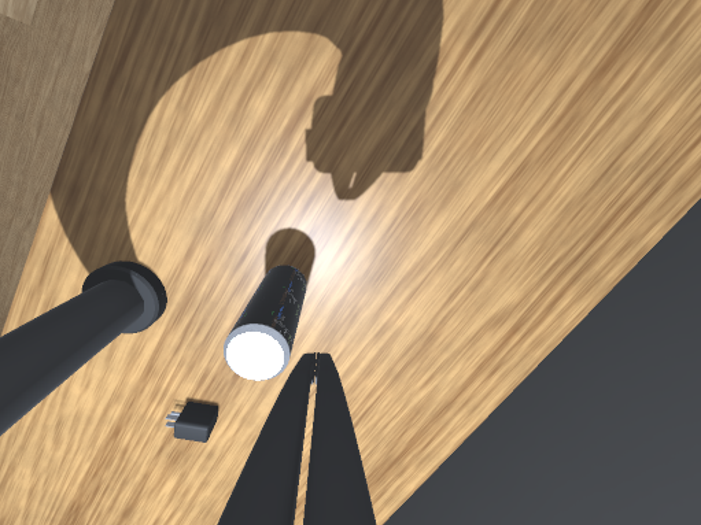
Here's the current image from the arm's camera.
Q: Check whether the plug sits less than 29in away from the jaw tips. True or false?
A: True
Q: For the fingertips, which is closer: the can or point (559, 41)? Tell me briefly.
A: My pick is the can.
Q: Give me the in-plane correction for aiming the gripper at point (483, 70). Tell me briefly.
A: Just 6.3in to the right and 7.8in up.
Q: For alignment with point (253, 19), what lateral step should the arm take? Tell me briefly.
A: Just about 2.7in to the left.
